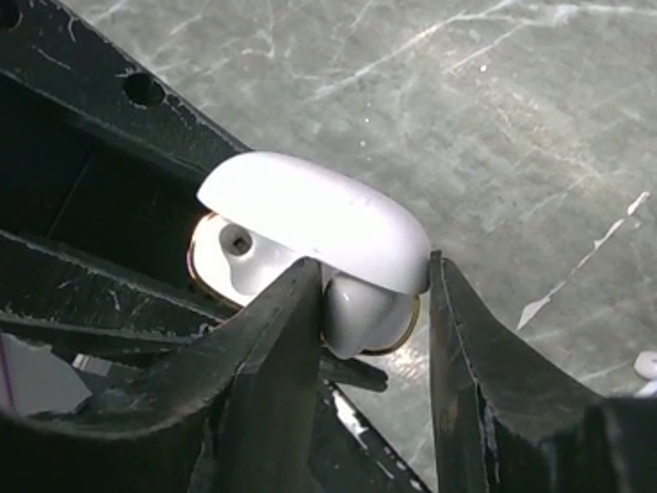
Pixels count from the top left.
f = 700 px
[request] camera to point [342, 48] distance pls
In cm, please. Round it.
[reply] Roughly 46 centimeters from the viewpoint.
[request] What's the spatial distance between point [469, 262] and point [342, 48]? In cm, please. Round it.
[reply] Close to 16 centimeters.
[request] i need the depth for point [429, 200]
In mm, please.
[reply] It's roughly 429 millimeters from the lens.
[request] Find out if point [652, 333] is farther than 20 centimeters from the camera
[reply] yes
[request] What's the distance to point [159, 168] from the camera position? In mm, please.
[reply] Roughly 192 millimeters.
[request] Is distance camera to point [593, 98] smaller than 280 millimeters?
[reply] no
